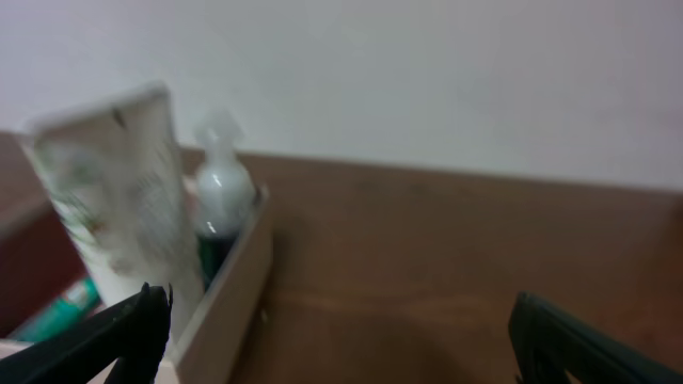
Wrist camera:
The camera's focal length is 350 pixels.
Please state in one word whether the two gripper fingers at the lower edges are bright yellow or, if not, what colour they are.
Black
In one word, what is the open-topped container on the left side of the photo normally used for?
Storage
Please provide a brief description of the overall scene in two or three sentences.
An open container on the left holds a white tube with a leafy print, a bottle with a translucent top and a green item. Behind it are a brown surface and a plain pale wall. Two dark gripper fingers are visible at the lower edges of the photo, which is somewhat blurry.
Depth of the plain pale wall seen at (427, 75) from the viewer? Measure in inches. A rough figure will do. Number only.
21
From the viewpoint of this shot, is the surface at (407, 194) under 38 inches away? Reply YES or NO.
YES.
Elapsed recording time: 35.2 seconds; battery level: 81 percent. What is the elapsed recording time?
The elapsed recording time is 35.2 seconds.
What is the Euclidean distance between the plain pale wall seen at (427, 75) and the surface at (505, 122)? Measure in inches. A rough figure will do. Number only.
6
